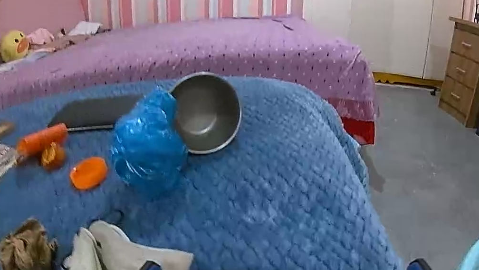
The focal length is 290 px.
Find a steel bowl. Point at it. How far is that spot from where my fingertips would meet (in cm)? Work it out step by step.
Where the fingertips would meet: at (285, 256), depth ≈ 12.9 cm
Steel bowl: at (209, 113), depth ≈ 31.8 cm
Ahead = object depth − fingertip depth = 31.8 − 12.9 = 18.9 cm
Right of the fingertips ≈ -8.4 cm
Down from the fingertips ≈ -10.7 cm
Total distance = √(ahead² + right² + down²) = √(18.9² + (-8.4)² + (-10.7)²) = 23.3 cm
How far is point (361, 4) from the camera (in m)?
2.059
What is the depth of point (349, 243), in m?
0.197
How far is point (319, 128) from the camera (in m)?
0.349
